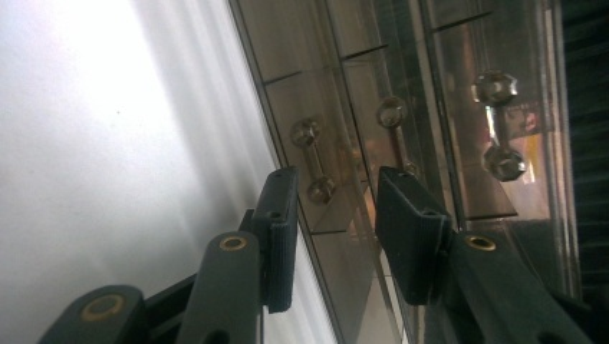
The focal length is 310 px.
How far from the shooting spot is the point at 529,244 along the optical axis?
99 millimetres

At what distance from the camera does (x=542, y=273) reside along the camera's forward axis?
9.8 centimetres

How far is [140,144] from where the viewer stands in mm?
78

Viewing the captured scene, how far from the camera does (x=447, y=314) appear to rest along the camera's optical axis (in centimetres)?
6.8

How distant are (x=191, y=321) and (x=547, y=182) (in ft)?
0.39

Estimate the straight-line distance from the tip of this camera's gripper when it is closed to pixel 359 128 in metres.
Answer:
0.03

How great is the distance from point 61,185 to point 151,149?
2.3cm

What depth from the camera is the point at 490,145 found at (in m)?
0.11

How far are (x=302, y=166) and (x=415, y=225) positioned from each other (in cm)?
6.9

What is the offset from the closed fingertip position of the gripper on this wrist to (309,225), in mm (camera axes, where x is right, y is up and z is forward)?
(-7, -17, 23)

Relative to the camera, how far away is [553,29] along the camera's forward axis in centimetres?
9.4

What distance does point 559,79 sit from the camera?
3.82 inches

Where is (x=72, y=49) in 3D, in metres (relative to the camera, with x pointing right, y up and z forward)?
(-0.050, 0.026, 0.066)

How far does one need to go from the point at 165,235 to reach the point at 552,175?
0.12m

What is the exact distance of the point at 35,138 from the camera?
5.8 cm

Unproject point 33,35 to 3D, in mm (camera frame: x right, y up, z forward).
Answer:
(-52, 27, 60)

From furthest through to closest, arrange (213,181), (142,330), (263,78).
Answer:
(263,78), (213,181), (142,330)

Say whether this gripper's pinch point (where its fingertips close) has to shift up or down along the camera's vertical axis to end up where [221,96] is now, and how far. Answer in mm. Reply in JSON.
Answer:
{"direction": "up", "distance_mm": 33}

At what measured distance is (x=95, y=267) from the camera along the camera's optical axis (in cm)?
6.4

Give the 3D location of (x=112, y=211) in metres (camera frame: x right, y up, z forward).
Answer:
(-0.043, -0.009, 0.069)

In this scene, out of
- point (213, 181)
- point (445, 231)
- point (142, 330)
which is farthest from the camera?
point (213, 181)

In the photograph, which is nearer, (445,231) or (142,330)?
(142,330)

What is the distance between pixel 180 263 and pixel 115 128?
0.04 metres

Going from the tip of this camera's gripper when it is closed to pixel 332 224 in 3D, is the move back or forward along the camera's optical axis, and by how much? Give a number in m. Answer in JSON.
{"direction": "forward", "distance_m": 0.022}

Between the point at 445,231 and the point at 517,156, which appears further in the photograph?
the point at 517,156

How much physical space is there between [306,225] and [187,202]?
60mm

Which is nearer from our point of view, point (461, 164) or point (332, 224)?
point (461, 164)
